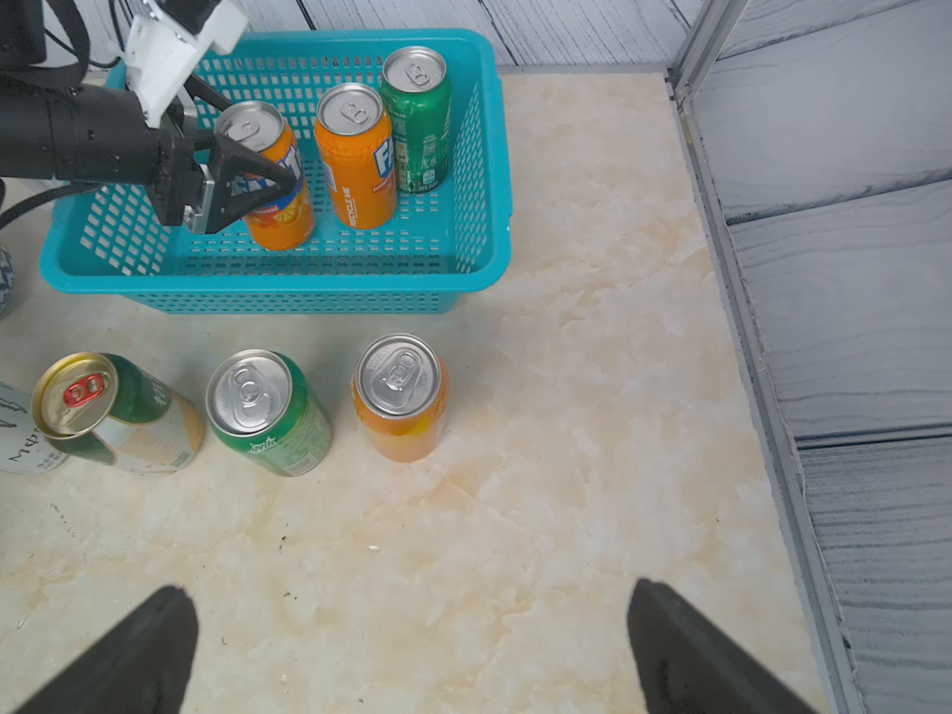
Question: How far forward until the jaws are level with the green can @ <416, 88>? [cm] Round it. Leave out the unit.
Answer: 36

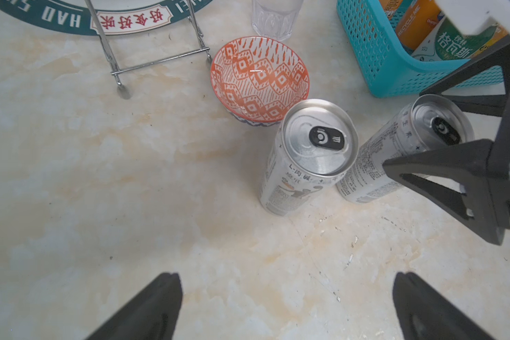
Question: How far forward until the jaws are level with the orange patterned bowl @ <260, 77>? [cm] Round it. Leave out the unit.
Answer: 26

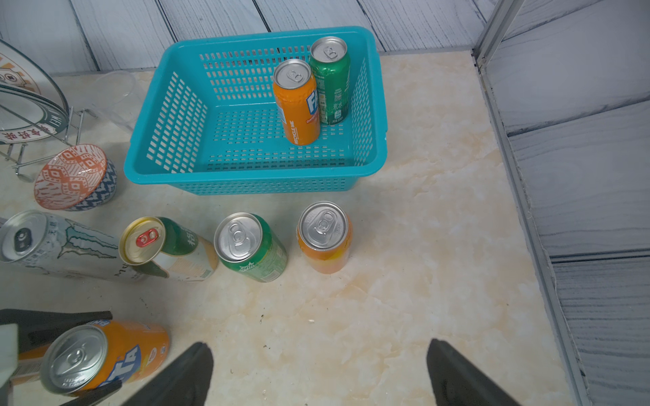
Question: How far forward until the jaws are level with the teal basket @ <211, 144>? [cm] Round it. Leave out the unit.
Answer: 38

